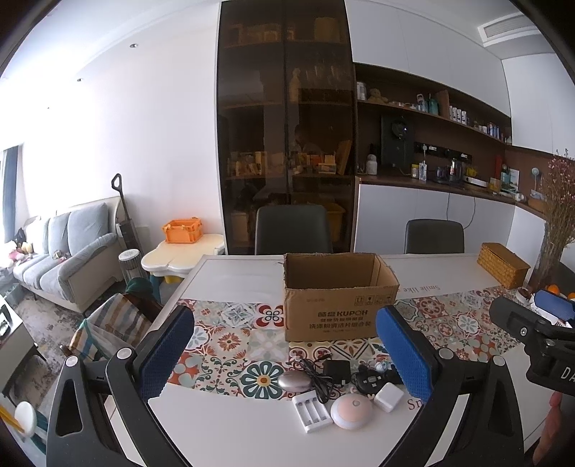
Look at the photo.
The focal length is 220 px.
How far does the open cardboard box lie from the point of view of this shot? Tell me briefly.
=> 39.6 centimetres.
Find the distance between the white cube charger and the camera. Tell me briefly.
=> 28.4 centimetres.
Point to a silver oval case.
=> (295,382)
